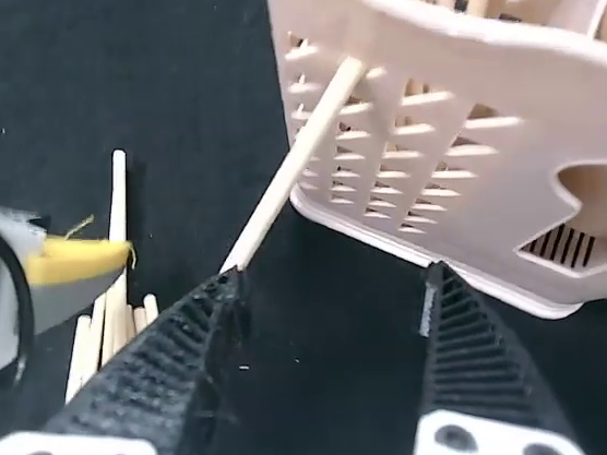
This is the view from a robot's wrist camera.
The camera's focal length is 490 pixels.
- distance camera to the surface at <246, 164>: 24 cm
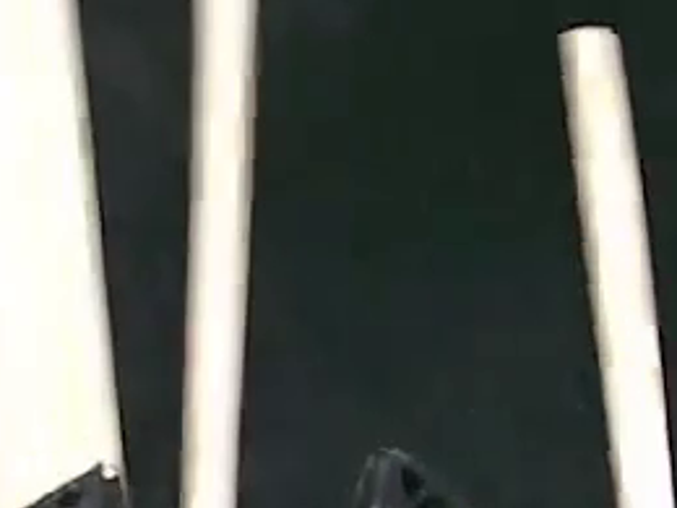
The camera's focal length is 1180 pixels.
- distance camera to the surface at <423, 433>: 15 cm
